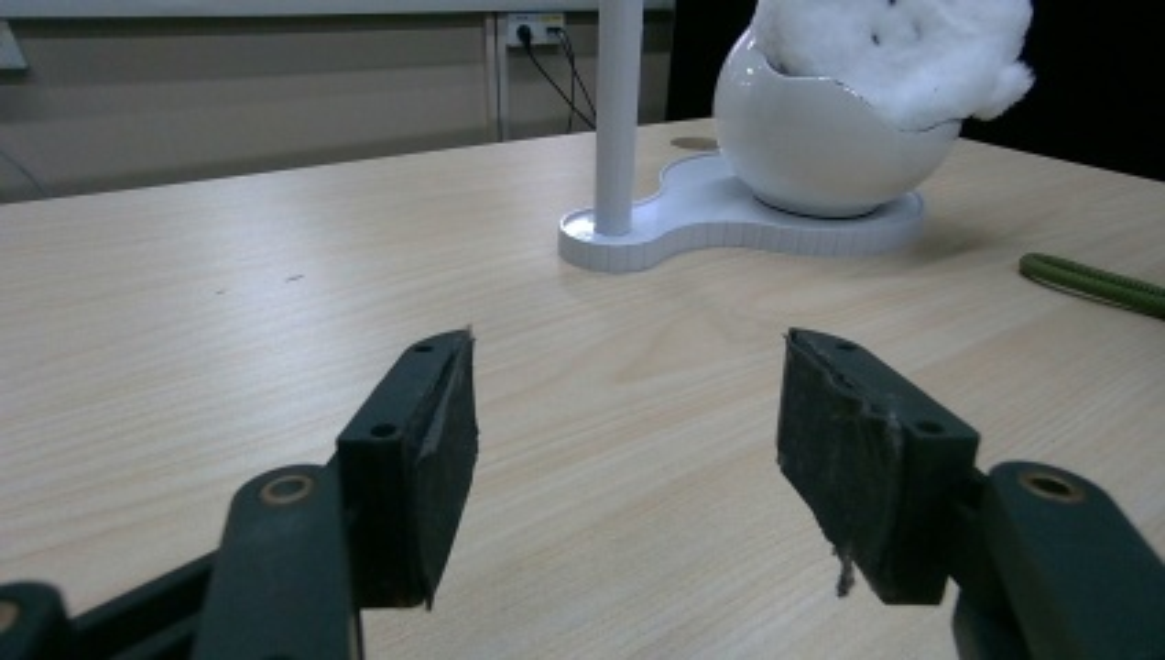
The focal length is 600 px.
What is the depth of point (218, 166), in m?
1.318
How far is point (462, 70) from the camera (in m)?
1.499
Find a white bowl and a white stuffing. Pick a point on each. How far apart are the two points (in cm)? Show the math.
White bowl: pixel (820, 158), depth ≈ 30.5 cm
White stuffing: pixel (924, 53), depth ≈ 31.2 cm
Difference across the image ≈ 8.2 cm
Depth difference = 31.2 − 30.5 = 0.7 cm
Distance = √(difference across the image² + depth difference²) = √(8.2² + 0.7²) = 8.2 cm
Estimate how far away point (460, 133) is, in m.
1.575
